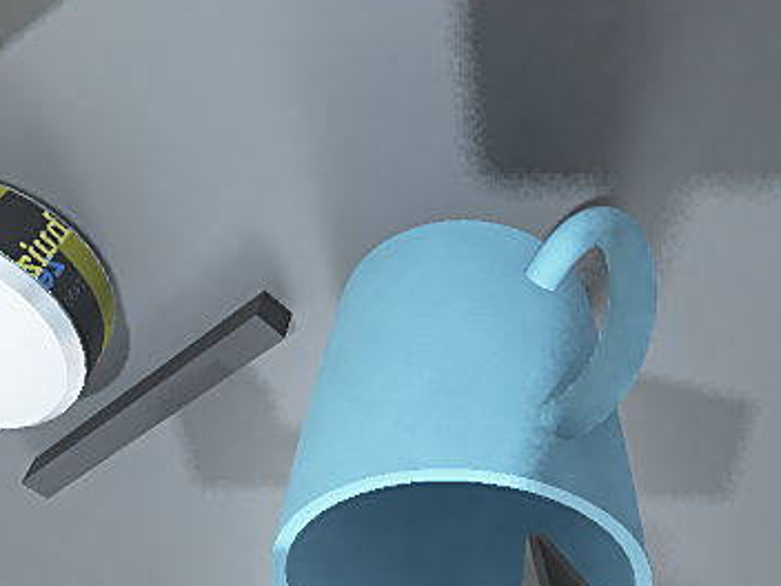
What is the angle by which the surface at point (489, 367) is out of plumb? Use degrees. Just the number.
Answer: 1
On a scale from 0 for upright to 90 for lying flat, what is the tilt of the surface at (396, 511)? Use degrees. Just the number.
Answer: 1
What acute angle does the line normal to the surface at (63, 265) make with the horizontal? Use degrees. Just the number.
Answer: 0
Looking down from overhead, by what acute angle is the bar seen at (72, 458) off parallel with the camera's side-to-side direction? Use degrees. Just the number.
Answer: 42
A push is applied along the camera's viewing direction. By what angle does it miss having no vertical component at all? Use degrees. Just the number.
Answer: 52
